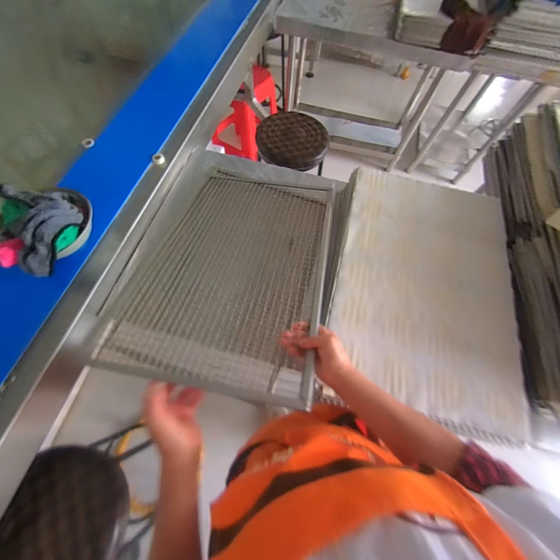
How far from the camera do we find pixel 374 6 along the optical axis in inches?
47.64

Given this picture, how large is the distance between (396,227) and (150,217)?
2.121 feet

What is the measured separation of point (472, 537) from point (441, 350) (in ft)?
1.179

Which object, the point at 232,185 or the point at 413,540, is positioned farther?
the point at 232,185

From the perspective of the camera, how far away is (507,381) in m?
0.430

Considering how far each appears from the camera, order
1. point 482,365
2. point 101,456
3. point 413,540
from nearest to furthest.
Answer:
point 413,540
point 482,365
point 101,456

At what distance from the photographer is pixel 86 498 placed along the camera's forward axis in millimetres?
539

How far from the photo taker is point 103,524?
51.1 centimetres

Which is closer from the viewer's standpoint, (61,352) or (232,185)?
(61,352)

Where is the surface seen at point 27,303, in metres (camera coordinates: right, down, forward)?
(-0.693, 0.065, 0.653)

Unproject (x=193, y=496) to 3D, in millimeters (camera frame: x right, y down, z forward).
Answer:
(-109, 274, 302)

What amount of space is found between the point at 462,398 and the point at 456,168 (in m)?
1.615

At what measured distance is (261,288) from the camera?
610mm

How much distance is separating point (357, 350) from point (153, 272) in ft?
1.786

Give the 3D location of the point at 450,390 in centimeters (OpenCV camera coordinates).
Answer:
(31.2, 20.3, 43.6)

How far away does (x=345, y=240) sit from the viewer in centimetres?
55.9

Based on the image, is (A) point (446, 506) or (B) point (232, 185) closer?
(A) point (446, 506)

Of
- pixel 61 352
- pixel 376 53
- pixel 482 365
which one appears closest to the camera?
pixel 482 365

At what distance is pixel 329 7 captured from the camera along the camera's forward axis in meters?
1.135

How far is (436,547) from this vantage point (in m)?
0.149

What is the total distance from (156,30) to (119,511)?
103.79 inches

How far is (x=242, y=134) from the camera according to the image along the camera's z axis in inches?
55.93

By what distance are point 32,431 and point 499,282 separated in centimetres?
102.8
